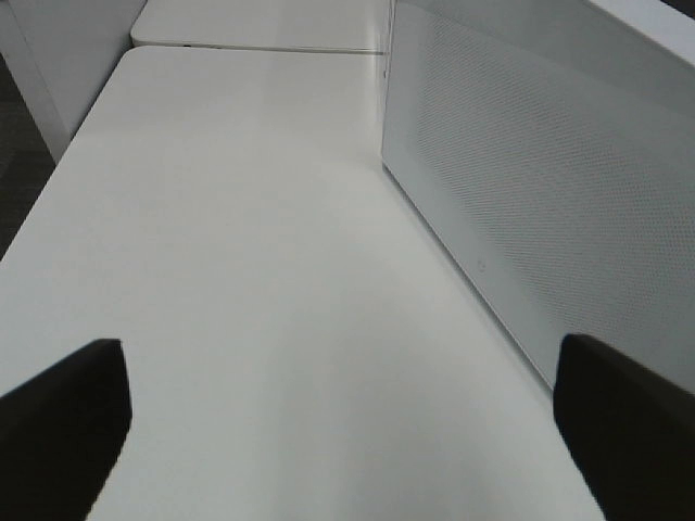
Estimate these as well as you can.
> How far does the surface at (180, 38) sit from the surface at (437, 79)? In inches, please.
About 17.9 in
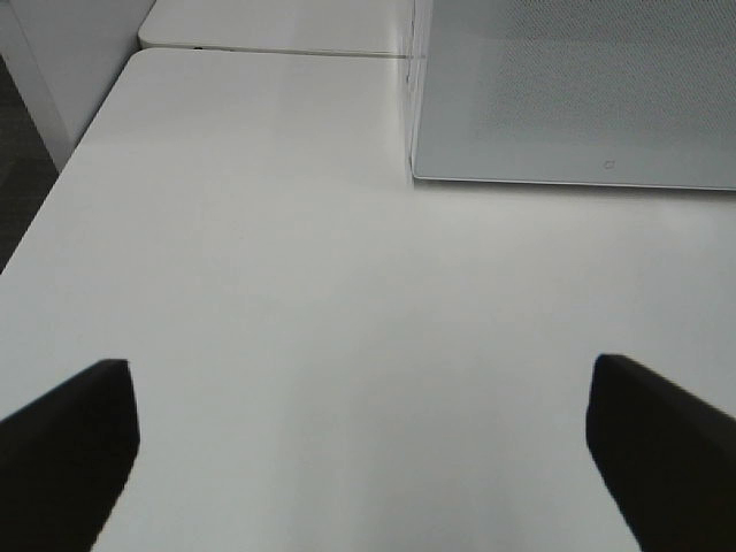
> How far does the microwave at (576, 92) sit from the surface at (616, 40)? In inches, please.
About 1.9 in
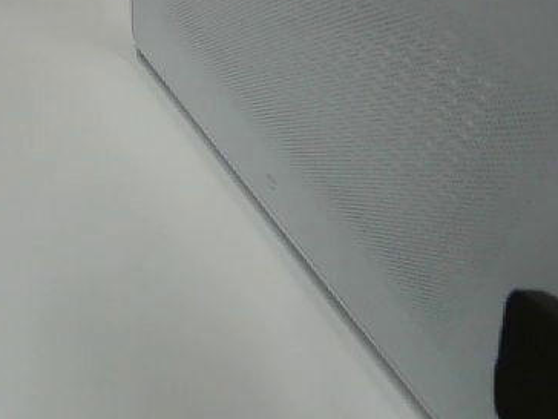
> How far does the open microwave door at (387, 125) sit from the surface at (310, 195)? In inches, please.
About 3.5 in
